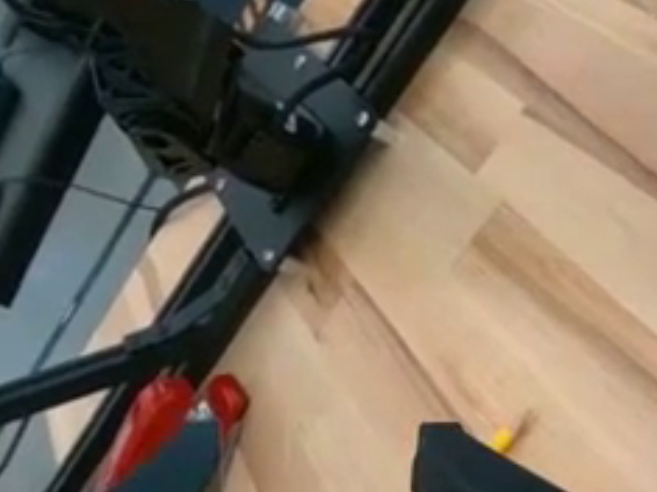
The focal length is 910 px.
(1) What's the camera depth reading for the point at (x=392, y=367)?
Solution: 50.7 centimetres
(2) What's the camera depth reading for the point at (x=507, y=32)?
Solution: 54.2 centimetres
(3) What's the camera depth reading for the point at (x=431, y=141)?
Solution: 55.5 centimetres
